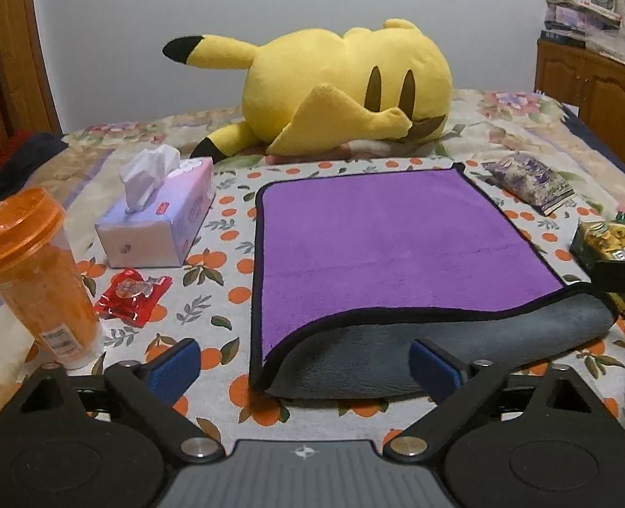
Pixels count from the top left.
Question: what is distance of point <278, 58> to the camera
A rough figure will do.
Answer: Approximately 51 centimetres.

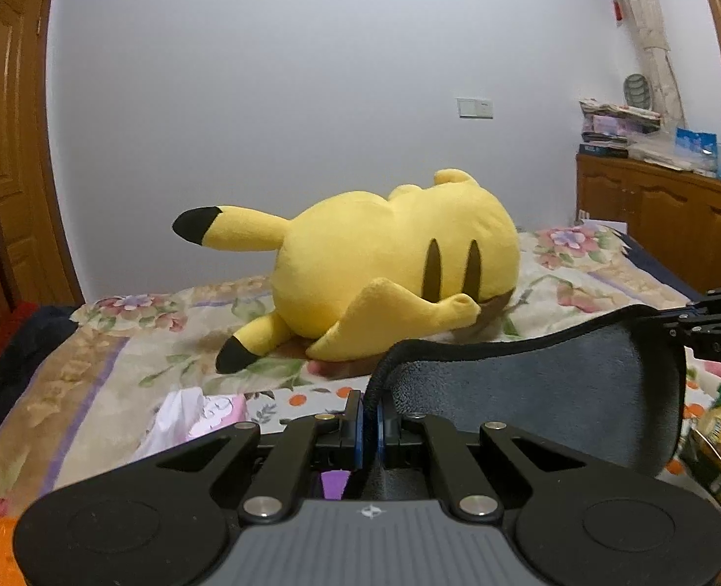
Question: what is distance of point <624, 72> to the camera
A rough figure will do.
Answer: Approximately 136 centimetres.

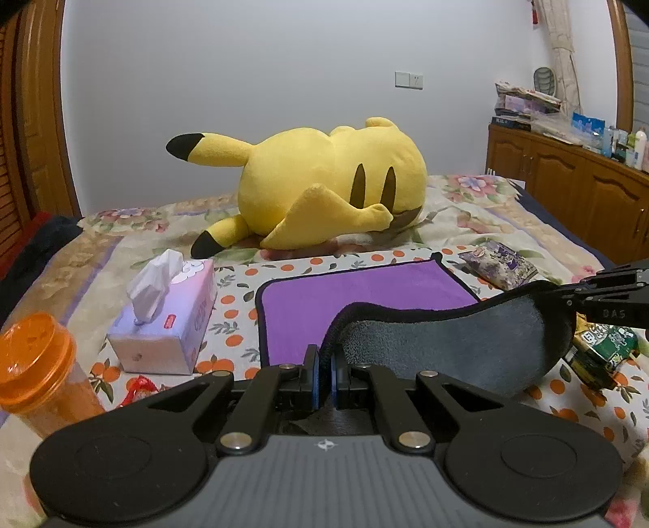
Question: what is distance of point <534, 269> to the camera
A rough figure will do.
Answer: Approximately 43 centimetres.

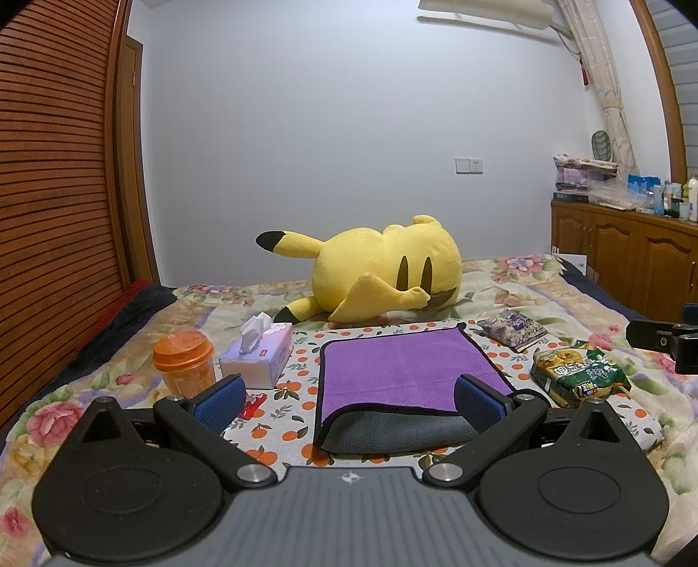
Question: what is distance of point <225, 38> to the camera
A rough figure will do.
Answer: Approximately 136 centimetres.

